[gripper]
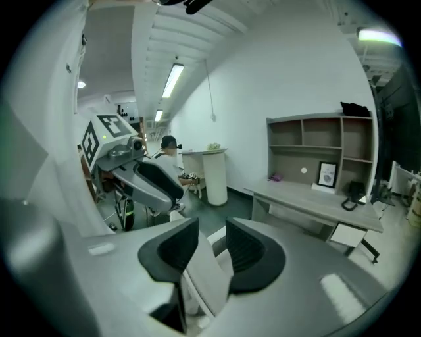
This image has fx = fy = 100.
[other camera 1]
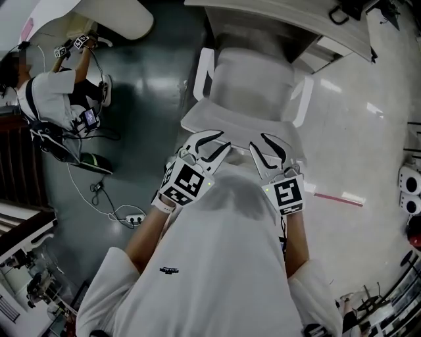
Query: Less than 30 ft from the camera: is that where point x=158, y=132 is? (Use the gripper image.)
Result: Yes.
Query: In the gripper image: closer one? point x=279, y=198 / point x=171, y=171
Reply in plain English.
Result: Point x=171, y=171 is closer.
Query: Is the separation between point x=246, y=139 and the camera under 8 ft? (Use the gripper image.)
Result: Yes.
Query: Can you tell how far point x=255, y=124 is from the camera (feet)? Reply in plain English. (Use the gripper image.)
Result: Depth: 3.5 ft.
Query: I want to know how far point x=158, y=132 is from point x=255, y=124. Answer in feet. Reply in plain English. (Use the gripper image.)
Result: Just about 16.8 ft.
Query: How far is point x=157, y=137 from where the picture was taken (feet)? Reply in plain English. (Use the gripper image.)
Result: Approximately 15.6 ft.
